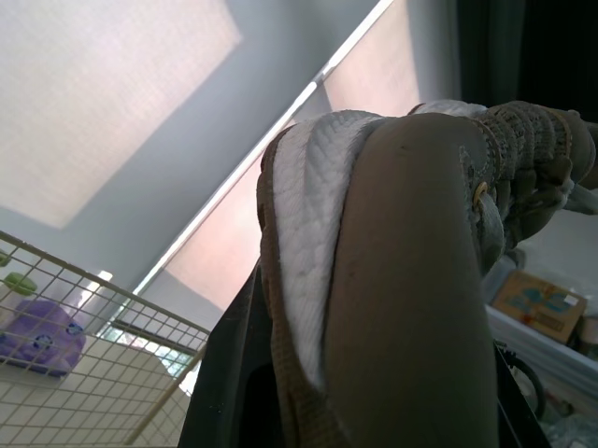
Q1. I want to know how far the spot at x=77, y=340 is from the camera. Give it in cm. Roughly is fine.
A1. 52 centimeters

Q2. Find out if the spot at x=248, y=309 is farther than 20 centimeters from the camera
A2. no

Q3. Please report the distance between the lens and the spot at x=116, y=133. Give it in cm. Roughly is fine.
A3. 87 centimeters

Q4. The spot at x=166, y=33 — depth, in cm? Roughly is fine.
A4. 85 centimeters

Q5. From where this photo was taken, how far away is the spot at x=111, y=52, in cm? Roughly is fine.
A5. 79 centimeters

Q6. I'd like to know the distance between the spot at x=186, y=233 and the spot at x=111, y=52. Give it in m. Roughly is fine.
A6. 0.54 meters

